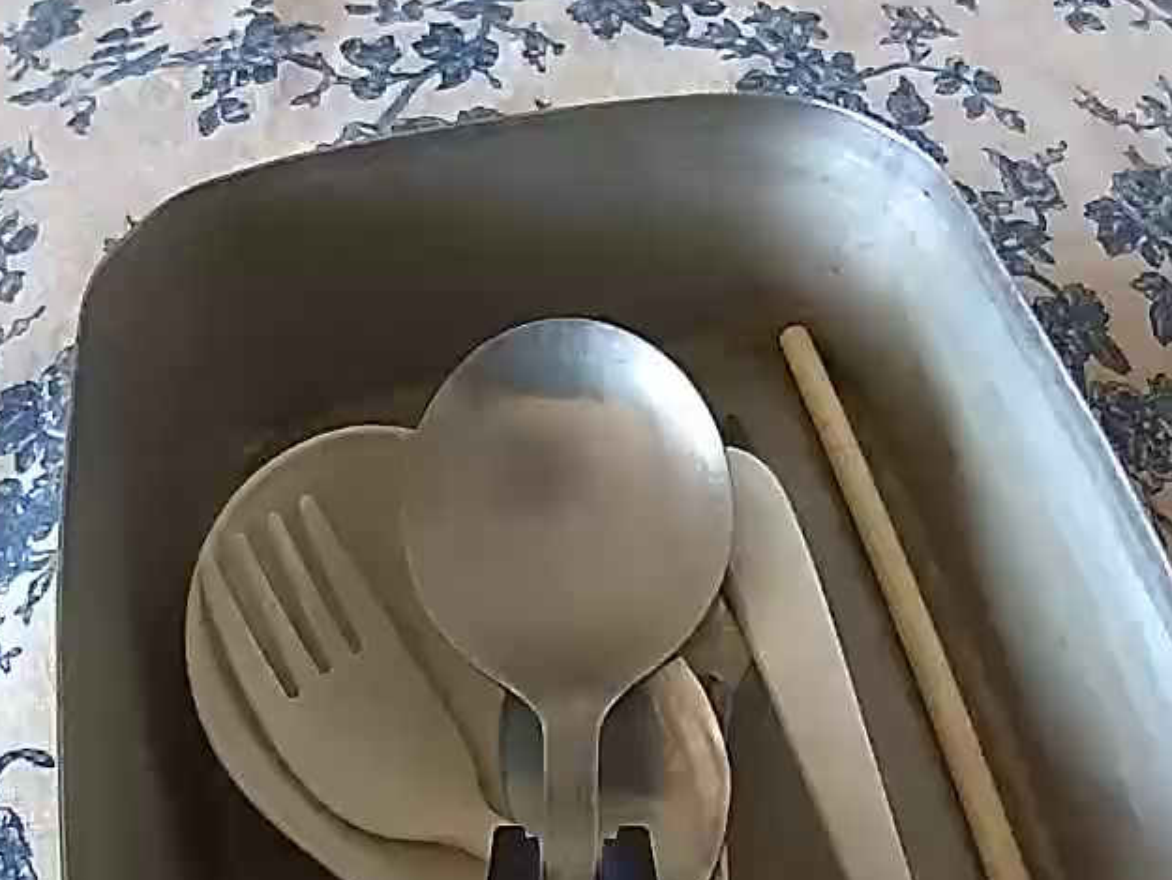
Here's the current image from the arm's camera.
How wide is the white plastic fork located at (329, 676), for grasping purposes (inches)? About 0.9 inches.
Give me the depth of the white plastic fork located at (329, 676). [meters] 0.147 meters or so.
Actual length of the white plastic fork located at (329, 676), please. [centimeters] Around 4.9 centimeters, longest side.
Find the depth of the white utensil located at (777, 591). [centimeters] Somewhere near 15.3 centimeters.
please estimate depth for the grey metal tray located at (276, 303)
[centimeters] 16.8 centimeters or so.
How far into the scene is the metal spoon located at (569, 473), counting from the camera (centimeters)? Looks like 14.7 centimeters.
